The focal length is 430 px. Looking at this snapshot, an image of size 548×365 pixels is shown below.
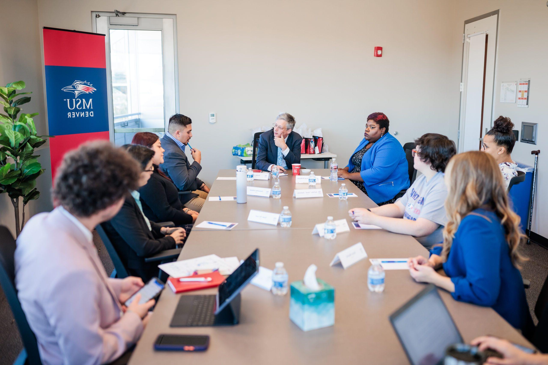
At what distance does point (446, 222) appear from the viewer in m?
2.23

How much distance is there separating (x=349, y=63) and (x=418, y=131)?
4.81 ft

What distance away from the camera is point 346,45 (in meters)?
6.04

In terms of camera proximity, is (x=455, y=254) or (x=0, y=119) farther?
(x=0, y=119)

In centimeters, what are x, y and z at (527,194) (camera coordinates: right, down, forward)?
(256, 12, 433)

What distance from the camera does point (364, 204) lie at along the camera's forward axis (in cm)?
318

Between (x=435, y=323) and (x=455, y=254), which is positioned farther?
(x=455, y=254)

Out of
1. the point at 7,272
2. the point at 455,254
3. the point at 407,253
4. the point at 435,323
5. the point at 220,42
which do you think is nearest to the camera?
the point at 435,323

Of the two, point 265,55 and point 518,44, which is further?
point 265,55

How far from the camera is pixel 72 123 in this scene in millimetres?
4715

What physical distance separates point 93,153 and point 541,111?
4.45 metres

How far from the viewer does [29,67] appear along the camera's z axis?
4.86 m

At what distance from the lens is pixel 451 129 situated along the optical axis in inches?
252

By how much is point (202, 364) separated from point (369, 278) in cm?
76

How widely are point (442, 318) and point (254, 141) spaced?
162 inches

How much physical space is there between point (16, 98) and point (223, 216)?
3111mm

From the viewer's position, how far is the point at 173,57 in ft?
18.9

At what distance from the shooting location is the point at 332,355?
128cm

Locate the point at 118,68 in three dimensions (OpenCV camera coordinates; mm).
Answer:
(-2070, -1515, 5695)

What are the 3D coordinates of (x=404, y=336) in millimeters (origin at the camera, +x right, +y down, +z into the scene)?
(346, 410, 1142)

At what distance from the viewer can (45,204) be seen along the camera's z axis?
16.8 feet

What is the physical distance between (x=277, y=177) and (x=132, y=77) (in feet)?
9.35

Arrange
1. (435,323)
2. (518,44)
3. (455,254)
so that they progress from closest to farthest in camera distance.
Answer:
1. (435,323)
2. (455,254)
3. (518,44)
